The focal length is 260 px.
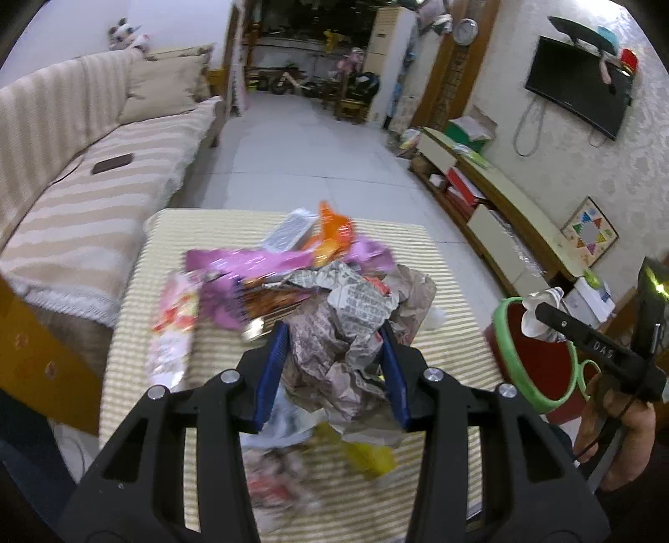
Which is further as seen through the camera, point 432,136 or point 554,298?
point 432,136

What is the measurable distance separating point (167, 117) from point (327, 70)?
3782mm

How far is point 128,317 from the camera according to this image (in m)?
0.244

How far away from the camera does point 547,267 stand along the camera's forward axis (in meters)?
0.895

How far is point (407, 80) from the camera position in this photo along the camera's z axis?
7.934ft

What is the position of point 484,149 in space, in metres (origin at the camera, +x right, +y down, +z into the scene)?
(1.162, -0.871, 1.602)

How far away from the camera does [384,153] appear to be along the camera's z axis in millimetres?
2173

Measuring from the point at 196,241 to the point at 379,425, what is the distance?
1.218 feet

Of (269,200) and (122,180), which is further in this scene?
(269,200)

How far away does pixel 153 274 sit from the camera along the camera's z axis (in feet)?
0.983

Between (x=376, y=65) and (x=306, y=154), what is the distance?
1.804 metres

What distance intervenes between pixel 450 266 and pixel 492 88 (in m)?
1.526

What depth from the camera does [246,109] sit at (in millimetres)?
2468

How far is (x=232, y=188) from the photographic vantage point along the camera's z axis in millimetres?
1270

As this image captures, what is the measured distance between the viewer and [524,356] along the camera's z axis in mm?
447

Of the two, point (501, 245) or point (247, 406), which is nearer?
point (247, 406)

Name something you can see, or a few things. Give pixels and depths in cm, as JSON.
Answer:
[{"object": "striped table", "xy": [134, 355], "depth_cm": 21.7}, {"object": "crumpled newspaper wad", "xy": [343, 330], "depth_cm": 10.4}, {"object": "pink-and-white packet", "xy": [174, 326], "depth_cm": 22.3}]

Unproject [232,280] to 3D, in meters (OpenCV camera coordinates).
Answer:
(-0.097, 0.017, 0.232)
